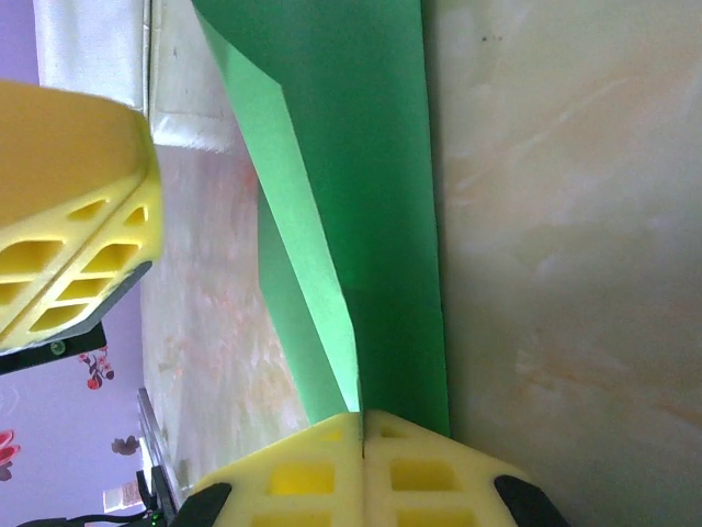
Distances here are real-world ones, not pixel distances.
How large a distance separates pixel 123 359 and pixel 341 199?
68.1cm

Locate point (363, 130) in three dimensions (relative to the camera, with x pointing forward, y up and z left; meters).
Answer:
(0.086, 0.027, -0.002)

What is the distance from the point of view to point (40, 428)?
0.604 m

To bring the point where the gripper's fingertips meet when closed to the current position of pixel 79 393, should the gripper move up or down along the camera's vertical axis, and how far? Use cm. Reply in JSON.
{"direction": "down", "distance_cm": 15.5}

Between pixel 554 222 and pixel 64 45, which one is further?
pixel 64 45

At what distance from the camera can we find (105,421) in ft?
2.127

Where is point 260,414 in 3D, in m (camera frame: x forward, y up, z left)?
(0.184, -0.065, 0.040)

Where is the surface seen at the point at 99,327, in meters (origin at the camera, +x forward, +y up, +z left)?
(0.143, -0.021, 0.086)

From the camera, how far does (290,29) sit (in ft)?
0.295

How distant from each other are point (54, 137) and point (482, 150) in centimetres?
7.4

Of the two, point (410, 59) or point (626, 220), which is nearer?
point (626, 220)

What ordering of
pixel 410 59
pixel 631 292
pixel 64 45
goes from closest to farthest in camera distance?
pixel 631 292
pixel 410 59
pixel 64 45

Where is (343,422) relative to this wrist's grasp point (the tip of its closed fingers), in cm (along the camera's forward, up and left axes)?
(-0.9, 0.5, 0.4)

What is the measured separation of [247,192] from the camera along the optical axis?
0.186 meters

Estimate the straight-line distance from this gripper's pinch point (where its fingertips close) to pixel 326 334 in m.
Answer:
0.027

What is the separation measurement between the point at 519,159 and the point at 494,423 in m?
0.046

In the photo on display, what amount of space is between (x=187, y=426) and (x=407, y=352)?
0.306 meters

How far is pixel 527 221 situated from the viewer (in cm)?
6.9

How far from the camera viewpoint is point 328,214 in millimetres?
90

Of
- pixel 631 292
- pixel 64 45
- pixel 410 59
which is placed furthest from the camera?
pixel 64 45

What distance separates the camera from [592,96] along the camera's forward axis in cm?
5.9

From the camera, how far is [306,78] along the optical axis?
0.294 ft

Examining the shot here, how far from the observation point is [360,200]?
8.8 centimetres

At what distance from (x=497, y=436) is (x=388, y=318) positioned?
0.096 feet

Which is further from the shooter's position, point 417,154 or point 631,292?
point 417,154

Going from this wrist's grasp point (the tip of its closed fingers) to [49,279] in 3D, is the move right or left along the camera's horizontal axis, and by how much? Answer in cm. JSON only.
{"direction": "left", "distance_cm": 6.5}

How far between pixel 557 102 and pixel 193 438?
1.082 feet
